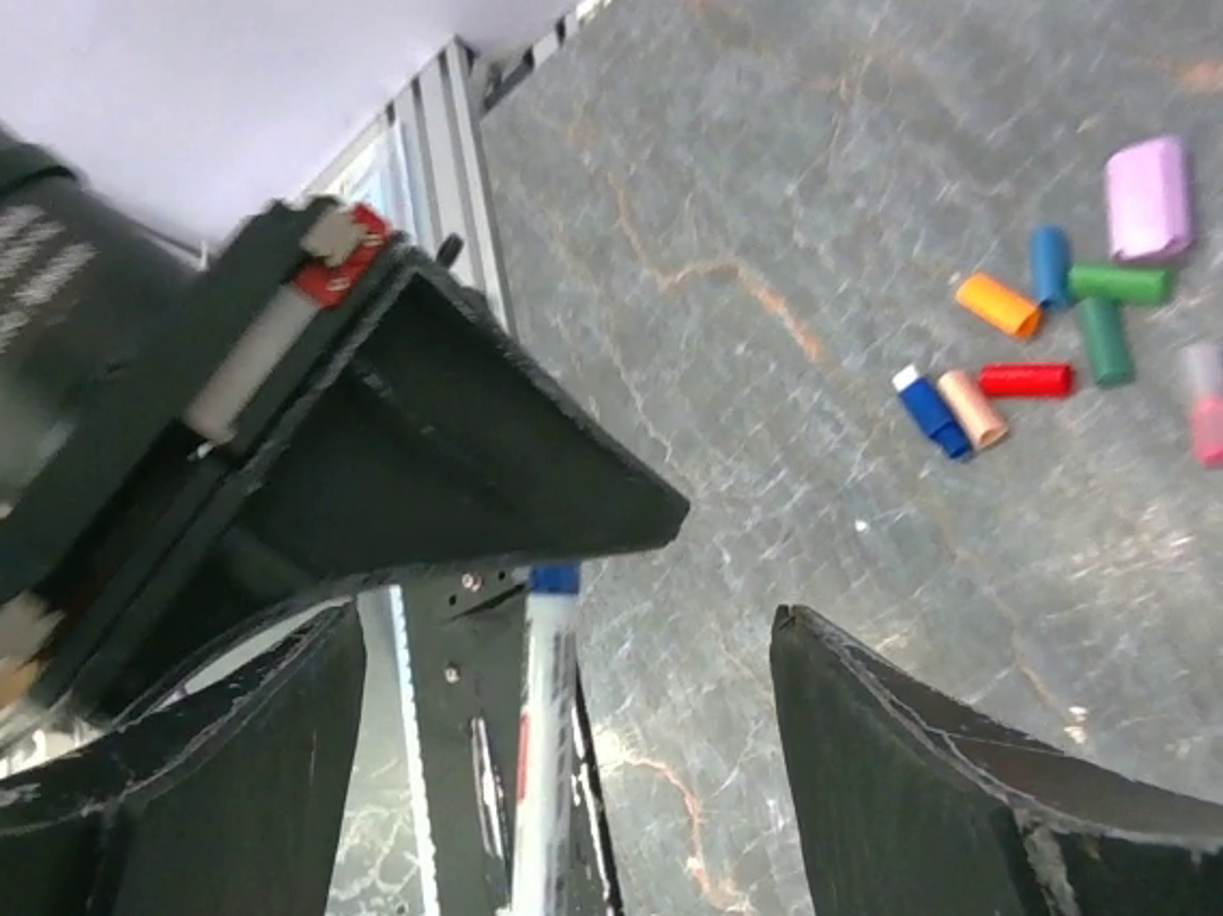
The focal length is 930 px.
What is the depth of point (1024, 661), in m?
0.329
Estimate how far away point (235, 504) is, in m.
0.155
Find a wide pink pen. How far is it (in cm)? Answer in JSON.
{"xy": [1217, 446], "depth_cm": 29.5}
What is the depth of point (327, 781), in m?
0.122
